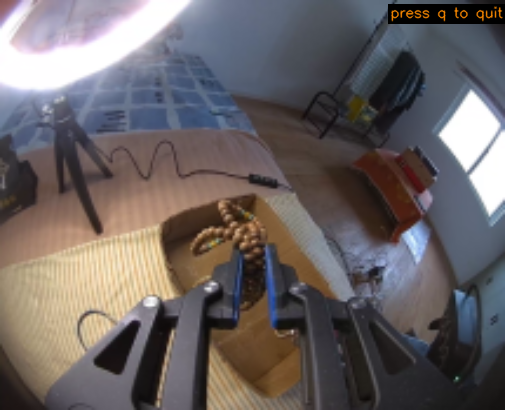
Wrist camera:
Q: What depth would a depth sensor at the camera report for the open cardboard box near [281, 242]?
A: Approx. 0.30 metres
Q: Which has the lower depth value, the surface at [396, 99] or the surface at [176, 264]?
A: The surface at [176, 264]
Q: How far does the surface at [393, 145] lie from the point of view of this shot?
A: Approx. 2.27 metres
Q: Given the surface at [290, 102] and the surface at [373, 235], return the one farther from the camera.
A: The surface at [290, 102]
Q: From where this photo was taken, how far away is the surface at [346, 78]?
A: Approx. 1.36 metres
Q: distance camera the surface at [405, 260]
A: Approx. 1.08 metres
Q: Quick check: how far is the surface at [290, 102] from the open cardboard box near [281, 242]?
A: Approx. 1.93 metres
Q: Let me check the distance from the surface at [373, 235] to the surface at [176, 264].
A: Approx. 1.22 metres
